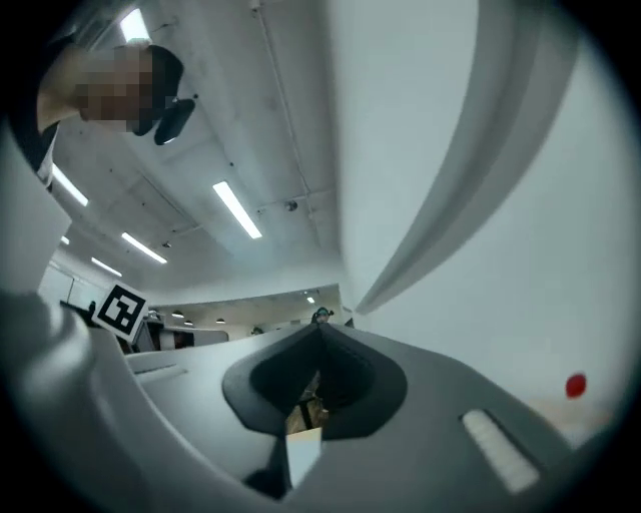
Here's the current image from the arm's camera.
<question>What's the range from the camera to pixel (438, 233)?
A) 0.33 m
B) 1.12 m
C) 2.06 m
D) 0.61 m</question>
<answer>D</answer>
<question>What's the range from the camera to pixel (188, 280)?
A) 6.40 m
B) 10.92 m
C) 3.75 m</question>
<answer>C</answer>
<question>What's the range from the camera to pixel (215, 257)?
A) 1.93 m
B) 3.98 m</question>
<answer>B</answer>
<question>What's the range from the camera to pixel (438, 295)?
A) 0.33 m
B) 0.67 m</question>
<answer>B</answer>
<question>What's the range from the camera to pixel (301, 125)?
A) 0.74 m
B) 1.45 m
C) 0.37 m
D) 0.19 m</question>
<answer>B</answer>
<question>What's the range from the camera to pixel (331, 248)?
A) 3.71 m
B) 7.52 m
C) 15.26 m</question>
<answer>A</answer>
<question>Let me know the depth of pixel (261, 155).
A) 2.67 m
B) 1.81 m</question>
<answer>B</answer>
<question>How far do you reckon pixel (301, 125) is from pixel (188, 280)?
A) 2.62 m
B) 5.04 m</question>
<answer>B</answer>
